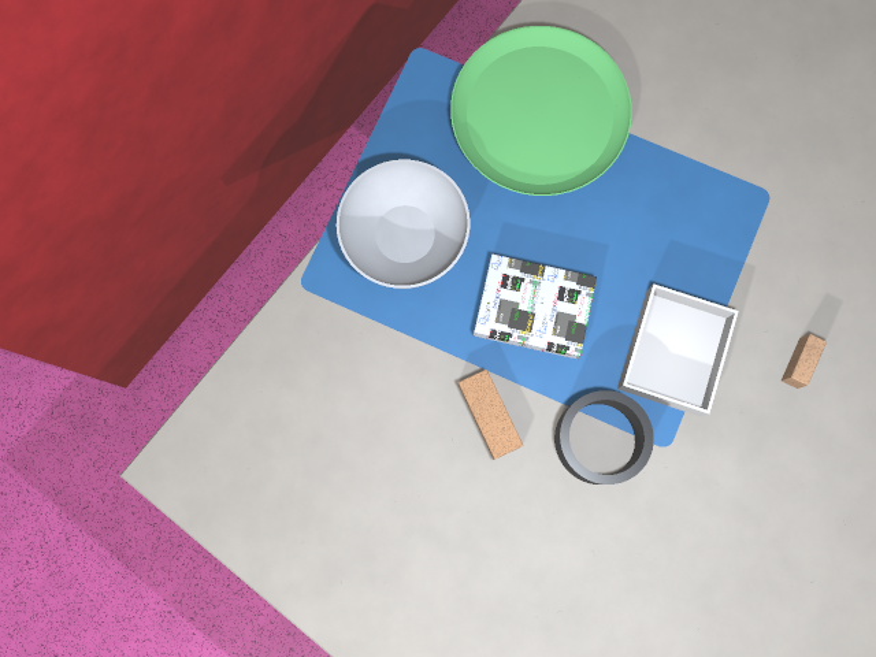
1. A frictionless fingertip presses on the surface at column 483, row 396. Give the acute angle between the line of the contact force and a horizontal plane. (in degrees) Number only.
90
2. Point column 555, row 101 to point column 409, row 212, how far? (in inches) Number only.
8.2
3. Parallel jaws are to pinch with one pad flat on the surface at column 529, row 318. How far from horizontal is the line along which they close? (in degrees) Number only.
90
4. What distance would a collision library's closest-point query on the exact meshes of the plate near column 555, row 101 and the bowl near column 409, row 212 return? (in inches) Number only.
1.6
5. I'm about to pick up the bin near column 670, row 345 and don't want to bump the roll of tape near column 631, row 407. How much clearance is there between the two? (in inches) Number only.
0.4
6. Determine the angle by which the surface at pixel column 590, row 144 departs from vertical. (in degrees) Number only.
90
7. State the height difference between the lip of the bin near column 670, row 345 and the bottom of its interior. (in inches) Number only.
1.2
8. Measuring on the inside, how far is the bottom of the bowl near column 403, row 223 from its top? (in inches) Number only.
1.6
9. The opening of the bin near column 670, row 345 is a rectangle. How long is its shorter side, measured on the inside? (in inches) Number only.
3.4
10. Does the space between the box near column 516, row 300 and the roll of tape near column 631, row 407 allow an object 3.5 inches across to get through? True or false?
false
